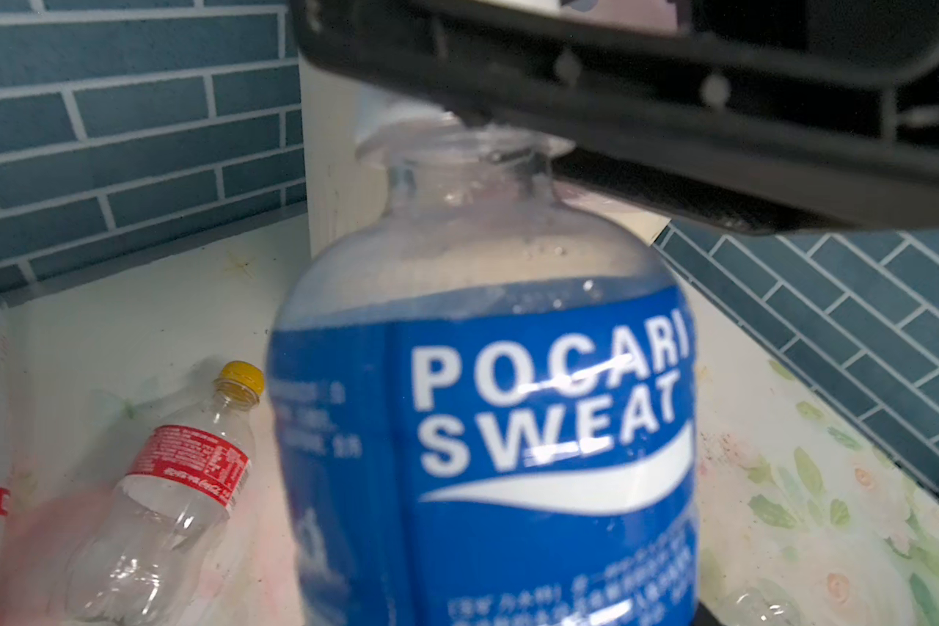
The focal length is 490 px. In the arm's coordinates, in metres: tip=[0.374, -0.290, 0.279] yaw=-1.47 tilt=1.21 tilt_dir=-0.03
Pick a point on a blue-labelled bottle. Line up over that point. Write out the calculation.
Blue-labelled bottle: pixel (491, 466)
Spot straight below the gripper: (509, 608)
Gap right in the image ≈ -0.019 m
Gap up in the image ≈ 0.002 m
Image right, in the arm's axes = (cos(yaw), sin(yaw)) = (cos(-1.47), sin(-1.47)) = (0.101, -0.995)
Image up, in the arm's axes = (-sin(yaw), cos(yaw)) = (0.995, 0.101)
Move = gap right × image right + gap up × image up = -0.019 × (0.101, -0.995) + 0.002 × (0.995, 0.101) = (0.000, 0.019) m
New position = tip + move = (0.374, -0.290) + (0.000, 0.019) = (0.374, -0.271) m
Distance to move = √(0.000² + 0.019²) = 0.019 m
Lined up before the move (within 0.02 m)? 0.019 < 0.02, so yes
